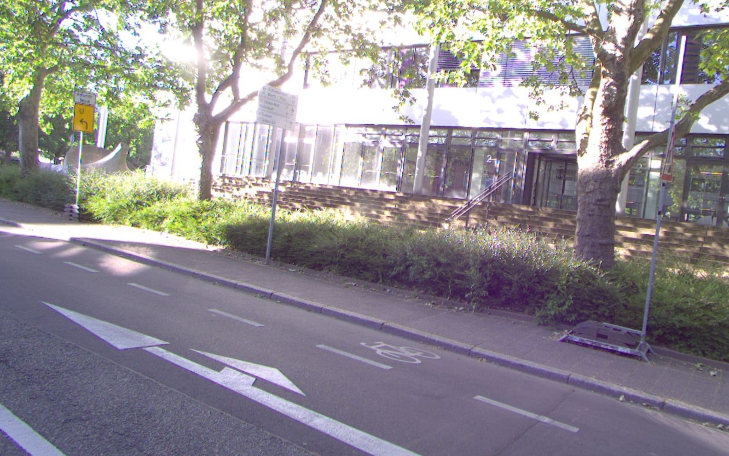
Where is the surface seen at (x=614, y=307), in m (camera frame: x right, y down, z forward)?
(3.65, 1.12, 7.51)

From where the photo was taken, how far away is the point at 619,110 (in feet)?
26.7

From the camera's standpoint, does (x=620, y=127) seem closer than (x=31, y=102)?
Yes

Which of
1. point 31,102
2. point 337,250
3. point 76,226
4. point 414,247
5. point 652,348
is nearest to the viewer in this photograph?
point 652,348

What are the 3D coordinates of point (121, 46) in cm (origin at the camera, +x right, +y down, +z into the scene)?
(-946, -688, 2239)

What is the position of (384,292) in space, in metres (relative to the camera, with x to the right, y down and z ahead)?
(0.38, 1.13, 9.85)

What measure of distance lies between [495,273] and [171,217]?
8.89 m

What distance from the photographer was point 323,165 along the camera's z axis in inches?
1589

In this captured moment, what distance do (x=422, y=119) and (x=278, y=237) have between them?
9990 millimetres

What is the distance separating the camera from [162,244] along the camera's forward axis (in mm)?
13079

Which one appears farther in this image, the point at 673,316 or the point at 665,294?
the point at 665,294

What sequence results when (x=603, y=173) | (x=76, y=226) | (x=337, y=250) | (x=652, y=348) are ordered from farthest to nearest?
1. (x=76, y=226)
2. (x=337, y=250)
3. (x=603, y=173)
4. (x=652, y=348)

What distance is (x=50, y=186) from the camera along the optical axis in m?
18.2

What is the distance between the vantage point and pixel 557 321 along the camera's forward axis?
794 cm

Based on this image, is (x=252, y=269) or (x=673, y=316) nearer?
(x=673, y=316)

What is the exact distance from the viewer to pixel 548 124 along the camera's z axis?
69.2 ft

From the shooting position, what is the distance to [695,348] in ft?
22.8

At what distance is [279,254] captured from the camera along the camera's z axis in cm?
1186

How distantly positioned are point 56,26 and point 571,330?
21051 mm

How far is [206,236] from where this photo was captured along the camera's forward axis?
13.2 metres

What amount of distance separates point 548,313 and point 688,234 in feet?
27.6

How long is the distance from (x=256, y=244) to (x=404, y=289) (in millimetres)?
3983

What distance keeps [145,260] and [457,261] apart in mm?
6111
